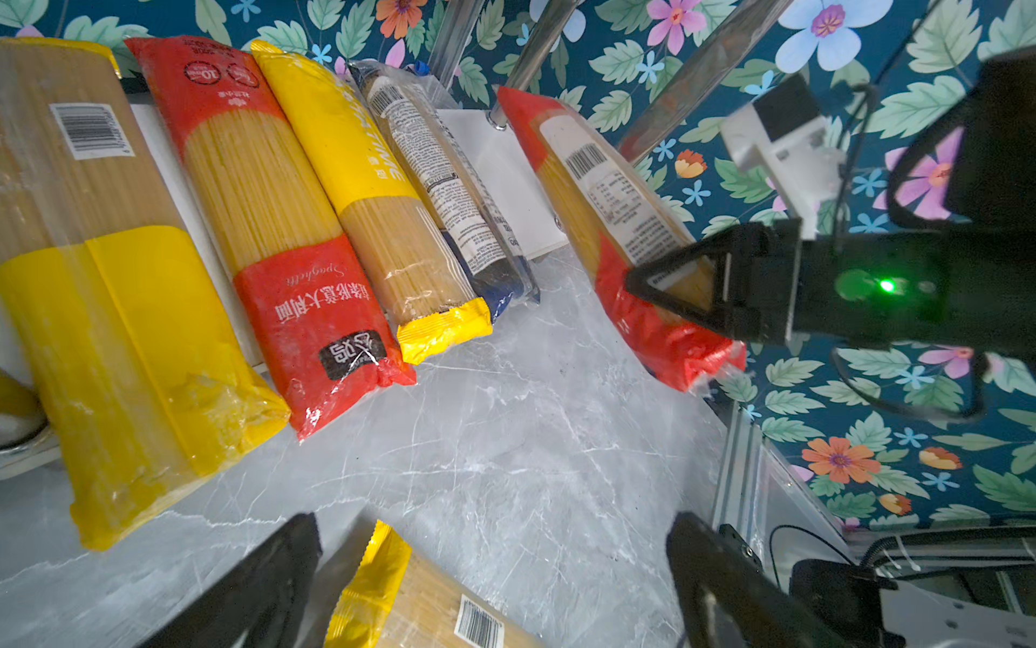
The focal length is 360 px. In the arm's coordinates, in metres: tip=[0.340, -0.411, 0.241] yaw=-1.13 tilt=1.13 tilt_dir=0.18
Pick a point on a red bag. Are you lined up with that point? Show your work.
Red bag: pixel (270, 197)
Spot straight below the gripper: (346, 567)
Error right in the picture ≈ -0.109 m
Error up in the picture ≈ 0.185 m
Picture right, in the arm's axes = (cos(yaw), sin(yaw)) = (cos(-1.13), sin(-1.13)) = (0.427, -0.904)
Picture up, in the arm's axes = (-sin(yaw), cos(yaw)) = (0.904, 0.427)
Move = error right * picture right + error up * picture up = -0.109 * (0.427, -0.904) + 0.185 * (0.904, 0.427) = (0.121, 0.178) m
Goal = tip + move = (0.340, -0.411) + (0.121, 0.178) = (0.461, -0.233) m
Distance to move = sqrt(0.121^2 + 0.178^2) = 0.215 m
Lined up (within 0.02 m)? 0.215 >= 0.02, so no
